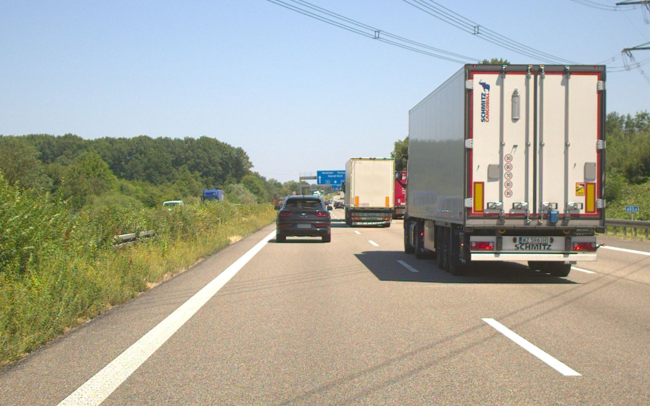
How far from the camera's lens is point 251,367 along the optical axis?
12.7 meters

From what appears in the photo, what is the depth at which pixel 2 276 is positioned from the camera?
15412 millimetres

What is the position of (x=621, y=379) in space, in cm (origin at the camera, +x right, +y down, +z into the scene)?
(253, 150, 1202)

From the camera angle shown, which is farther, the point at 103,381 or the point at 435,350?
the point at 435,350

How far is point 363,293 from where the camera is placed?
22503 millimetres

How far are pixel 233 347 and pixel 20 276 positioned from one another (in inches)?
147

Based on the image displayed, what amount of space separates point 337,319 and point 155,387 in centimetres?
671

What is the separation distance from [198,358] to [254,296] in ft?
27.9

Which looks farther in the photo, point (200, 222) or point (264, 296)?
point (200, 222)

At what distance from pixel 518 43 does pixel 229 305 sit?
787 cm

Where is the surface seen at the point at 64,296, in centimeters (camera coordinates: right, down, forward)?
(-284, 102, 1538)

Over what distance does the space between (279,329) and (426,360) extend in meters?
3.47

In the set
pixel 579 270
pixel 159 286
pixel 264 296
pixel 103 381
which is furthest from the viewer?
pixel 579 270

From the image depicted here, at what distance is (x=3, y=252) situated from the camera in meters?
17.1

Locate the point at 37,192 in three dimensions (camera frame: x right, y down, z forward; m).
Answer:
(-4.11, -0.15, 20.16)

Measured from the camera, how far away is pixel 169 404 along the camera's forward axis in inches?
417

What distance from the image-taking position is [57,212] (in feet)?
62.6

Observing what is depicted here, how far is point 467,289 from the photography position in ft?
79.0

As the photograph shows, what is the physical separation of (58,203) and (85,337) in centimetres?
654

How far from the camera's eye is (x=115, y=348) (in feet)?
46.8

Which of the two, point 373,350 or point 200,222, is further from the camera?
point 200,222

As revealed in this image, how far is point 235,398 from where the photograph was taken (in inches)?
427

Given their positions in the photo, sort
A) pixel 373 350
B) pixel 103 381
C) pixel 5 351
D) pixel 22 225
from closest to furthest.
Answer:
pixel 103 381, pixel 5 351, pixel 373 350, pixel 22 225
